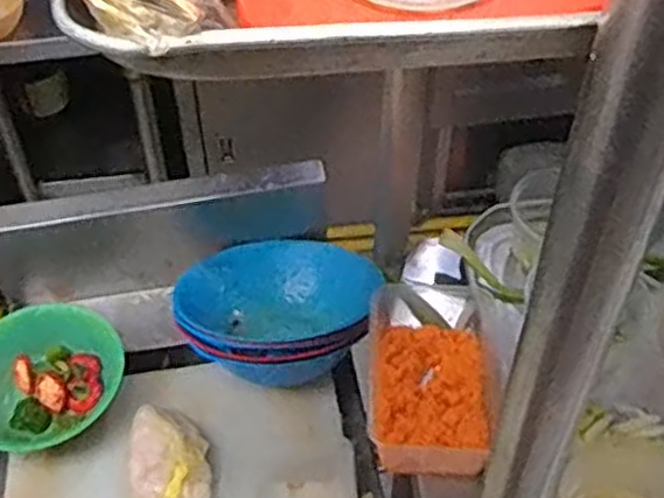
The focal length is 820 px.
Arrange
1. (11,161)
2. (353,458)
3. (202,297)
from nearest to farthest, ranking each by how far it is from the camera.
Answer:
(353,458) < (202,297) < (11,161)

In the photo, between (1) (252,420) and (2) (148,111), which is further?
(2) (148,111)

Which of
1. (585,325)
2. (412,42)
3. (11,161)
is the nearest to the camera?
(412,42)

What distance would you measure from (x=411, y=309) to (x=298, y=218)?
0.186 m

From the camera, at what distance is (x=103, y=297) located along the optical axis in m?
0.981

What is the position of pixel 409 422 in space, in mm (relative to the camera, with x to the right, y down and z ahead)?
(70, 158, 766)

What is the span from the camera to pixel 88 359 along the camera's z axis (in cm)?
89.9

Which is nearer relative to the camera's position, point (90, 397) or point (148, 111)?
point (90, 397)

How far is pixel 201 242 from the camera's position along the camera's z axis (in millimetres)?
975

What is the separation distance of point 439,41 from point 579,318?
14.2 centimetres

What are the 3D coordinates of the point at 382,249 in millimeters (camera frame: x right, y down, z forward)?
(56, 0, 932)

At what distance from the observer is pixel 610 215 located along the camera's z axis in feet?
1.000

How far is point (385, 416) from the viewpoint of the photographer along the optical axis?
2.528 feet

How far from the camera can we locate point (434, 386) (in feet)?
2.589

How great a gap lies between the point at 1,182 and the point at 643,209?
4.421 ft

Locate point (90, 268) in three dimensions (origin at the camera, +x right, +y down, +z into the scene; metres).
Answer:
(-0.291, 0.024, 0.979)

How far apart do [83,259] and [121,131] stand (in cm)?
71.6

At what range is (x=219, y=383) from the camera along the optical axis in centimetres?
88.5

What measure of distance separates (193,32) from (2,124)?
125.4 centimetres

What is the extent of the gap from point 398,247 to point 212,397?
0.851ft

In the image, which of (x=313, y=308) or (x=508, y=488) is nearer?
(x=508, y=488)

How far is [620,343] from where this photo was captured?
810 mm

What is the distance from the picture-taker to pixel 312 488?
80.8cm
